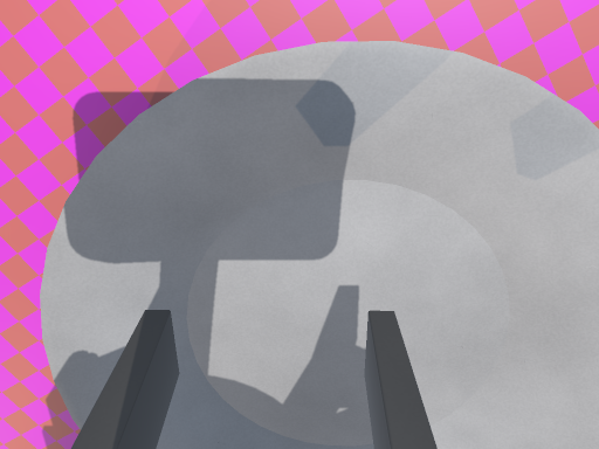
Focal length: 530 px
> How far from the camera would you say the plate at 332,235 is? Report lengths in mm.
167 millimetres
> From this vantage point, how far off is the spot at 52,36? Report lengths in mm.
147 millimetres
> which one closer to camera, the spot at 465,435 or the spot at 443,262?
The spot at 443,262
> Could you tell me how far apart the spot at 52,36 and the plate at 332,235 really are? Report lengths in mm.
98 millimetres
> Measure the straight-line distance from the spot at 443,262 to the spot at 518,334. Report lengths in mm.
38 millimetres
> Is the spot at 133,246 nearer the camera than the spot at 392,104, or is it the reverse?
The spot at 392,104
> Tell me how far it is between the spot at 392,104 and the spot at 465,435. Report lengths in mm.
129 millimetres
